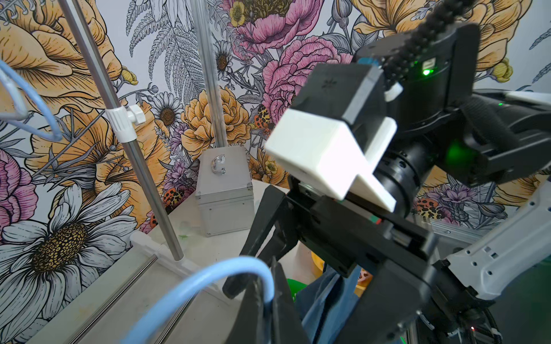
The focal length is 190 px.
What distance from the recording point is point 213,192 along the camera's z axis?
53.2 cm

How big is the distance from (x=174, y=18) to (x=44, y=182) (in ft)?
1.692

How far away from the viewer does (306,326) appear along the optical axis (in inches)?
6.88

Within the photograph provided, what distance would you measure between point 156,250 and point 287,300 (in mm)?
577

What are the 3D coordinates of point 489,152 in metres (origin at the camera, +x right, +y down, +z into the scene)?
(0.166, -0.010, 0.145)

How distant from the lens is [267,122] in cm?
74.6

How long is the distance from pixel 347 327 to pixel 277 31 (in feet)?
2.164

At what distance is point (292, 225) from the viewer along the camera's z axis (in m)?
0.172

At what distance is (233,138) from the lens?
2.839 ft

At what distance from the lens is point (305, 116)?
3.28 inches

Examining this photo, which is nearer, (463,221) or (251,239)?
(251,239)

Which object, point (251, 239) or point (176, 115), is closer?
point (251, 239)

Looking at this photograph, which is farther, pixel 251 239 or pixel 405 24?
pixel 405 24

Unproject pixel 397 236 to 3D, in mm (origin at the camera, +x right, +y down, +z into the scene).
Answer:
(75, 38, 113)

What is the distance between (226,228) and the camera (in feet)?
1.990

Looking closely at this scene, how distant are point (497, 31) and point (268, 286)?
25.65 inches

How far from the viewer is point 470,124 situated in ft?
0.492

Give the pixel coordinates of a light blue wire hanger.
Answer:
(208,274)
